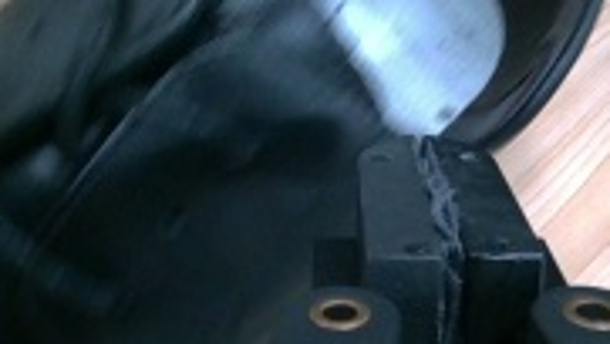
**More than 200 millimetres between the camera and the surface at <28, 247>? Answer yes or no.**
no

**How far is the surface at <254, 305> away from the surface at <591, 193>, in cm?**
15.7 centimetres

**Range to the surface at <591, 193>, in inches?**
I'd estimate 9.7 inches.

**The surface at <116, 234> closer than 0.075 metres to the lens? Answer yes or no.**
no

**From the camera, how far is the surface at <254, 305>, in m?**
The depth is 0.134 metres.

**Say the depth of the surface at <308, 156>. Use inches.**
It's 5.0 inches away.

